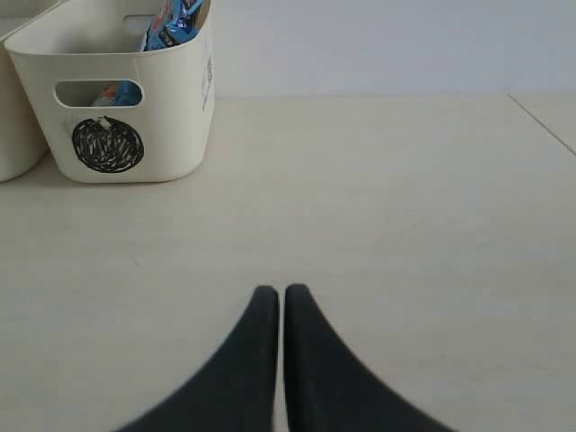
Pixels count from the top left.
Query: From the camera, how far is the surface at (389, 72), in inches? Digits only.
Result: 25.5
Query: depth of the surface at (312, 48)
In inches, please. Digits only.
Result: 24.6
Query: please estimate depth for the surface at (88, 265)
In inches, please. Digits only.
Result: 14.8
Query: The surface at (145, 353) and the surface at (529, 117): which of them is farther from the lens?
Result: surface at (529, 117)
Query: Is the surface at (54, 125) or is the surface at (109, 370) the farther one from the camera?
Result: surface at (54, 125)
